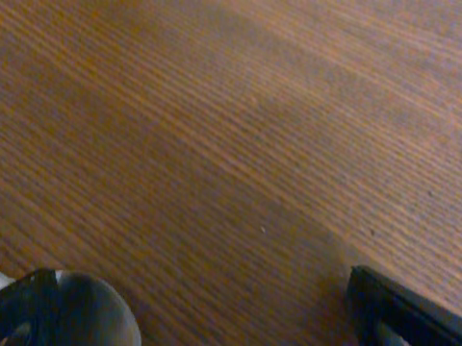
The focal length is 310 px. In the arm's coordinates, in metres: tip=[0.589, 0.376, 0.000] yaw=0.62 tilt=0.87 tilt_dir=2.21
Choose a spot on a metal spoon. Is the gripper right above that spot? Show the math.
Metal spoon: at (98, 320)
Going straight down, the gripper lands at: (202, 286)
Error right in the image ≈ -0.033 m
Error up in the image ≈ -0.011 m
Image right, in the arm's axes = (cos(yaw), sin(yaw)) = (cos(0.62), sin(0.62)) = (0.814, 0.581)
Image up, in the arm's axes = (-sin(yaw), cos(yaw)) = (-0.581, 0.814)
Move = error right × image right + error up × image up = -0.033 × (0.814, 0.581) + (-0.011) × (-0.581, 0.814) = (-0.020, -0.028) m
Target = tip + move = (0.589, 0.376) + (-0.020, -0.028) = (0.569, 0.348) m
Distance to move = √((-0.020)² + (-0.028)²) = 0.034 m
Lined up (within 0.02 m)? 0.034 ≥ 0.02, so no
